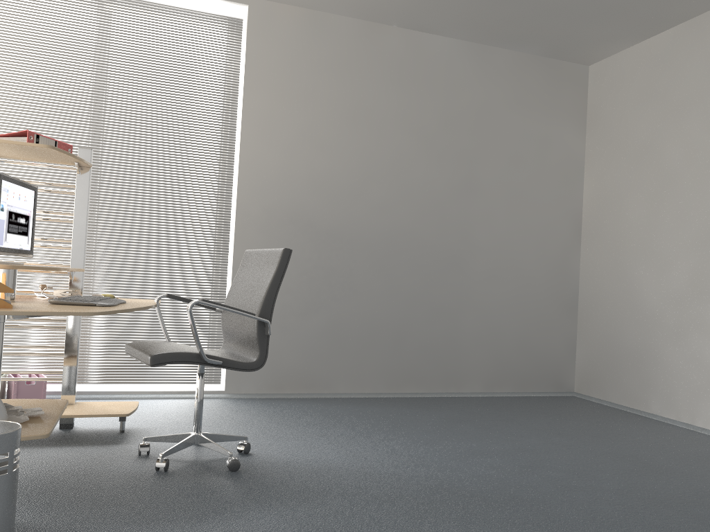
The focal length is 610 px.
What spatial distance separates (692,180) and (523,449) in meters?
2.44

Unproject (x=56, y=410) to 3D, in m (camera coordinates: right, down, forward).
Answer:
(-1.27, 0.62, 2.62)

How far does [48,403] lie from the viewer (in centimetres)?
275

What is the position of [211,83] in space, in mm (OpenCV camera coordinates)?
(-1070, -1358, 4571)

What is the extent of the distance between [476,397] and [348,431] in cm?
174

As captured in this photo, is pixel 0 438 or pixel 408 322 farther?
pixel 408 322

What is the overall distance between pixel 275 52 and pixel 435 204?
1.74 meters

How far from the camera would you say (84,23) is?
14.1 ft

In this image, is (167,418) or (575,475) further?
(167,418)

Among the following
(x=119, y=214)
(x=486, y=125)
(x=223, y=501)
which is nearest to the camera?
(x=223, y=501)

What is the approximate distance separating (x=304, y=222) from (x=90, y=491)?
2.66 metres

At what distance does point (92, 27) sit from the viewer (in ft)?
14.1

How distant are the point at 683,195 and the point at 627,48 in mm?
1461

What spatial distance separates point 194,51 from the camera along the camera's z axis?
453 centimetres

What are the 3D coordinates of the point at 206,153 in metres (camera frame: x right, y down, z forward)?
(-1.10, -0.83, 4.55)

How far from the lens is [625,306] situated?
16.4 ft

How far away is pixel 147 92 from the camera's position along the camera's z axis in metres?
4.43

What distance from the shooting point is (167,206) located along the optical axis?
4461 mm

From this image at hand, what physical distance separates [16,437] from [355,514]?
123cm

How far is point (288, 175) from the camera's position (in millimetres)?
4684

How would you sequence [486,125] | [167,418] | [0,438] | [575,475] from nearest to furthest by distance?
[0,438] → [575,475] → [167,418] → [486,125]

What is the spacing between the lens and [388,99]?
4959mm
